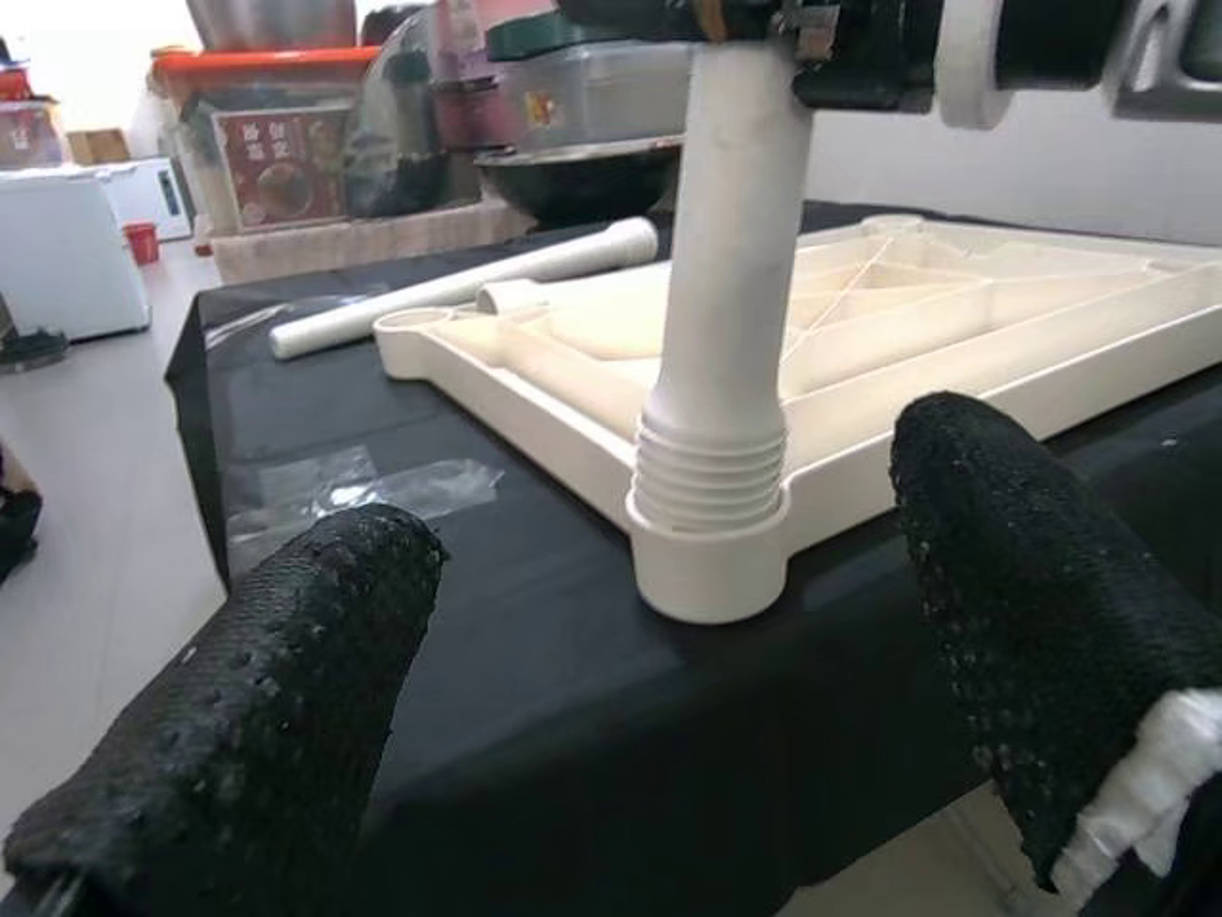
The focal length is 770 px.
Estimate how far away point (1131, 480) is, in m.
0.326
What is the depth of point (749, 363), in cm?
22.8
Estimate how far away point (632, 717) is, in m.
0.238
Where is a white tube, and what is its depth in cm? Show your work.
Pixel: (711, 421)
Edges: (701, 622), (736, 46)
Size in pixels = √((736 − 701)² + (622 − 46)²) = 577 px
Actual size ≈ 17.3 cm
Depth = focal length × actual size ÷ size in pixels = 770 × 17.3 ÷ 577 = 23.1 cm
